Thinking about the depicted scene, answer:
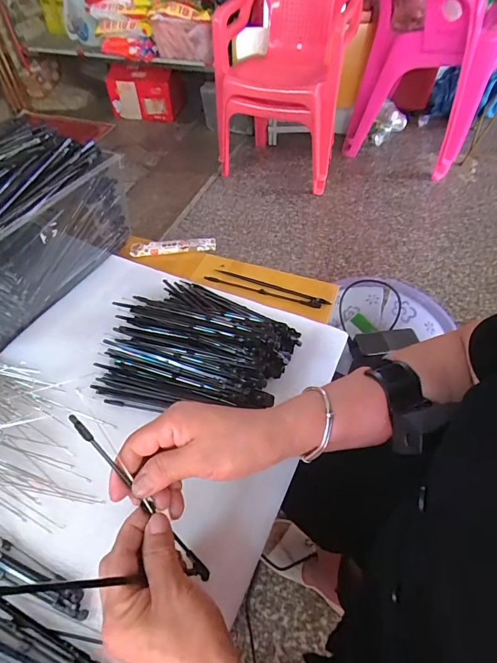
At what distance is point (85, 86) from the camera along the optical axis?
2.308 m

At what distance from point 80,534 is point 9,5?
2.782 meters

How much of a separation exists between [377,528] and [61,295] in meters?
0.495

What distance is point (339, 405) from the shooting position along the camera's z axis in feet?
1.063

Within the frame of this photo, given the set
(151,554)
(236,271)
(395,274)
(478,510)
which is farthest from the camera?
(395,274)

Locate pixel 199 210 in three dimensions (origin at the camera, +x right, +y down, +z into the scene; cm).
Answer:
(-19.5, -48.1, 156.9)

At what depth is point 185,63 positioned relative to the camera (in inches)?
75.18

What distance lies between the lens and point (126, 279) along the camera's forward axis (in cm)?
56.3

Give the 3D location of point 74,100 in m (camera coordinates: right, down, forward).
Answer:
(-1.048, -1.389, 2.364)

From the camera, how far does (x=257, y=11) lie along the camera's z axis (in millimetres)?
1684

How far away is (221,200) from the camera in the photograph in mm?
1628

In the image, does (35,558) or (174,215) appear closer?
(35,558)

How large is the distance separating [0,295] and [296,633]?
737 millimetres

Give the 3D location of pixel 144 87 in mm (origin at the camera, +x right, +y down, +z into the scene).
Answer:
(-569, -1339, 2157)

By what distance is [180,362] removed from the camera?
438 mm

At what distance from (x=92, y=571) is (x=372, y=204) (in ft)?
5.027

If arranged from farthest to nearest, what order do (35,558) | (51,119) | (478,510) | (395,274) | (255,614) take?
(51,119), (395,274), (255,614), (478,510), (35,558)

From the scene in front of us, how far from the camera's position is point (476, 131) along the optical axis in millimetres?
1774

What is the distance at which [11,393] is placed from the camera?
0.426 m

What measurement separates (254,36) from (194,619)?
2054mm

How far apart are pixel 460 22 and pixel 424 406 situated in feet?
5.598

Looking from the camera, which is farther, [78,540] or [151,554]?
[78,540]

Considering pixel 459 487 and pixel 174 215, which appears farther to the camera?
pixel 174 215
